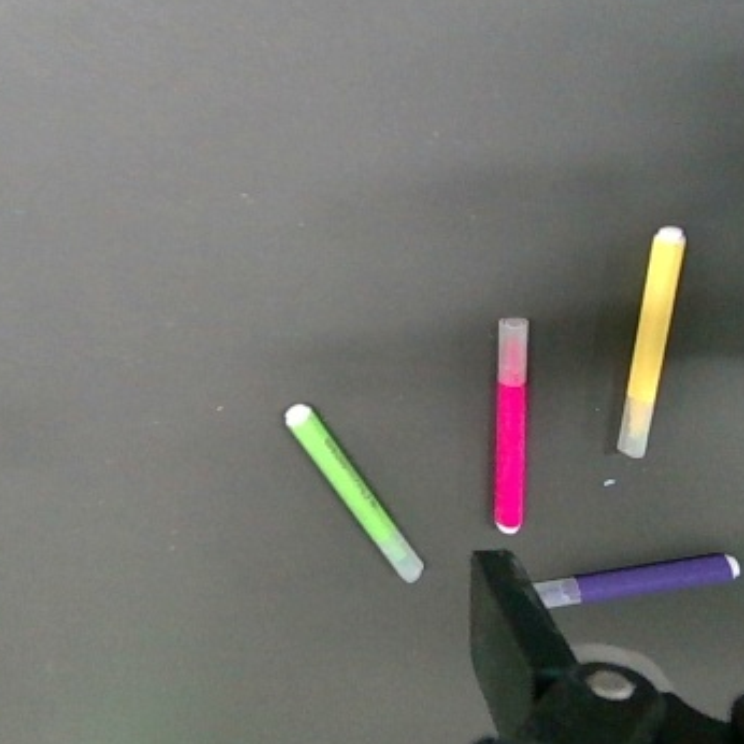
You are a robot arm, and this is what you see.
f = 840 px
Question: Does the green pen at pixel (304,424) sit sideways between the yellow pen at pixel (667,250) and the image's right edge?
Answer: no

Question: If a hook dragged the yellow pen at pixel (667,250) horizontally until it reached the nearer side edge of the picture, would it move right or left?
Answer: right

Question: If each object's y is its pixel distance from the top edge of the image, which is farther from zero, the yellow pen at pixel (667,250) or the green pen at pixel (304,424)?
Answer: the green pen

